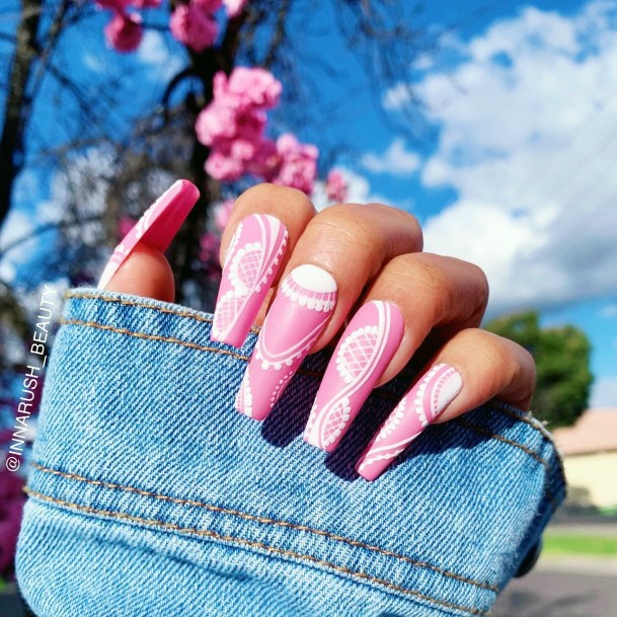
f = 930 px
[request] For this image, determine the depth of the long coffin nail near [287, 337].
(1) 31 centimetres (2) 18 centimetres
[reply] (2)
[request] distance camera point [540, 447]
(1) 21 centimetres (2) 33 centimetres
[reply] (1)
[request] Can you tell if point [228, 503] is more than 30 centimetres away from the camera?
(1) Yes (2) No
[reply] (2)
[request] how far is point [417, 421] from the long coffin nail near [287, 337] in real life
(1) 3 centimetres (2) 7 centimetres
[reply] (1)
[request] Is point [417, 421] in excess of 11 centimetres from the lens?
(1) No (2) Yes
[reply] (2)
[request] Find the distance between point [506, 528] and the camera.
(1) 40 centimetres (2) 20 centimetres
[reply] (2)
[request] What's the as-the-crow-flies distance from point [506, 528] to point [228, 503]?
(1) 6 centimetres (2) 4 centimetres
[reply] (1)
